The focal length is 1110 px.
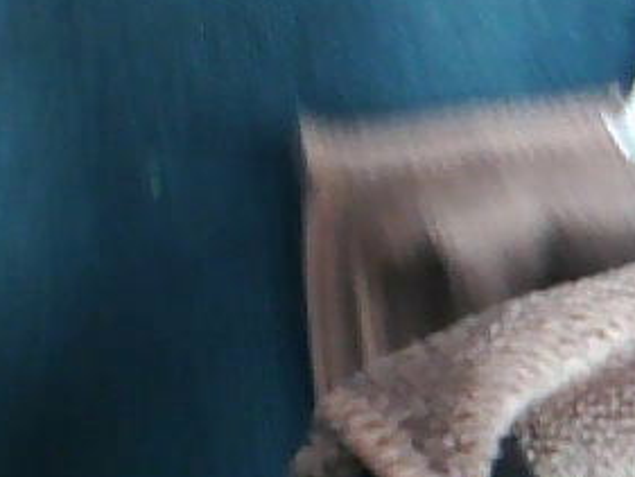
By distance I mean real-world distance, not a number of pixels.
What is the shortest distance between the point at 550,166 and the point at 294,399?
0.182ft

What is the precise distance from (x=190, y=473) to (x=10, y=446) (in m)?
0.026

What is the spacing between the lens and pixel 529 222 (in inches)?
6.99

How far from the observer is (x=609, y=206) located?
181 millimetres

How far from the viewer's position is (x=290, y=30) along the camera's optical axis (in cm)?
17.5

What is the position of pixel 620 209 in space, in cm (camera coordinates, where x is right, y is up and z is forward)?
(5.0, 0.5, 18.1)

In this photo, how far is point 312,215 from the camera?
173 millimetres

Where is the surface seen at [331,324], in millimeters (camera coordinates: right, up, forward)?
(2, -13, 172)

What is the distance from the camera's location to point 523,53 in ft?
0.594

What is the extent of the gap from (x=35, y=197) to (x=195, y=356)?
1.28 inches

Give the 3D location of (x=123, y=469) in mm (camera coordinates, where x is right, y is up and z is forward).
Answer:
(-28, -34, 168)

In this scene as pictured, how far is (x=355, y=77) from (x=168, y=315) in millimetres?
47

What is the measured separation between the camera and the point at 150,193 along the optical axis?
170mm

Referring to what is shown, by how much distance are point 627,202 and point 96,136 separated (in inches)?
3.35

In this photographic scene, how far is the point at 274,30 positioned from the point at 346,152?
0.022 meters

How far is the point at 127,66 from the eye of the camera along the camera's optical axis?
17.0 centimetres

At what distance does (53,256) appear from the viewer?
167 mm

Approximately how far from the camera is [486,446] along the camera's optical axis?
0.110 m
